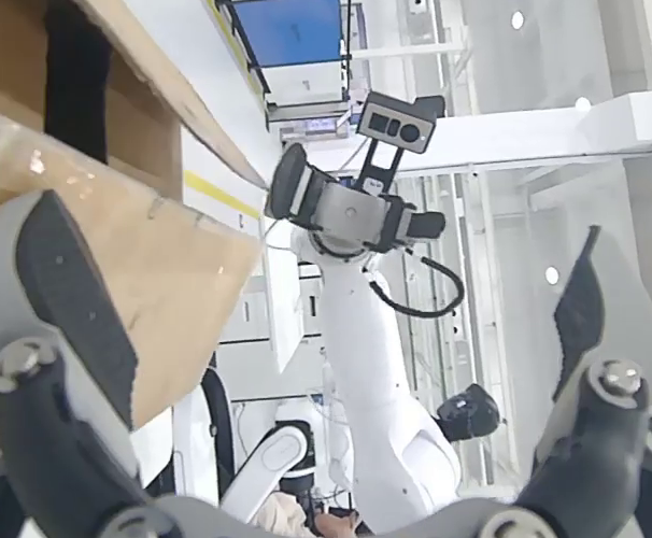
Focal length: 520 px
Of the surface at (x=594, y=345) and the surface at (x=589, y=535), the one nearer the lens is the surface at (x=589, y=535).
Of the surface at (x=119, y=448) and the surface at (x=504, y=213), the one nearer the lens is the surface at (x=119, y=448).
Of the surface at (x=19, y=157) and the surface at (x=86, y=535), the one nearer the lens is the surface at (x=86, y=535).
